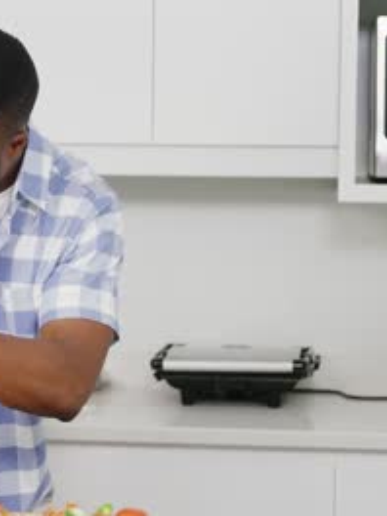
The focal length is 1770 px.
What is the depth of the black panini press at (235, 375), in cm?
329.3
